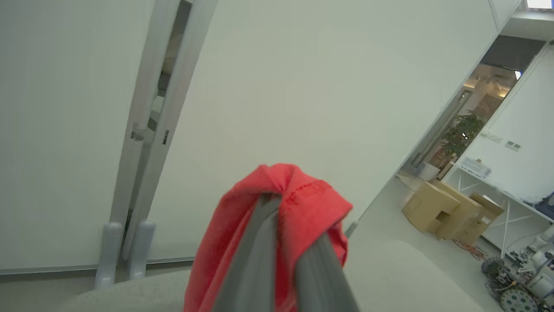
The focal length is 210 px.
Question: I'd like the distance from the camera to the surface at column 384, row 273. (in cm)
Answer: The distance from the camera to the surface at column 384, row 273 is 59.1 cm.

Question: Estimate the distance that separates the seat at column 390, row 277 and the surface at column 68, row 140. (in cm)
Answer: The segment joining the seat at column 390, row 277 and the surface at column 68, row 140 has a length of 82.3 cm.

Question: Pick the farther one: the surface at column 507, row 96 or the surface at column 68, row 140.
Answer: Of the surface at column 507, row 96 and the surface at column 68, row 140, the one farther from the camera is the surface at column 507, row 96.

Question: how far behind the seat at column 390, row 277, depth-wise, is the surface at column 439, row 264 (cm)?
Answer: Measured from the camera, the surface at column 439, row 264 sits behind the seat at column 390, row 277 by 109.6 cm.

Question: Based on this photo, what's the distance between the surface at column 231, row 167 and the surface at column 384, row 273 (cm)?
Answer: Measured in 3D, the distance from the surface at column 231, row 167 to the surface at column 384, row 273 is 52.2 cm.

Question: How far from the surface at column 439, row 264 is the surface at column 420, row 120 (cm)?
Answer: The real-world distance between the surface at column 420, row 120 and the surface at column 439, row 264 is approximately 151.0 cm.

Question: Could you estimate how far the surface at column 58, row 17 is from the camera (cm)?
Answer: The distance between the lens and the surface at column 58, row 17 is 29.7 cm.

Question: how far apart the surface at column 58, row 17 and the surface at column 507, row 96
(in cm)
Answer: The distance from the surface at column 58, row 17 to the surface at column 507, row 96 is 423.1 cm.

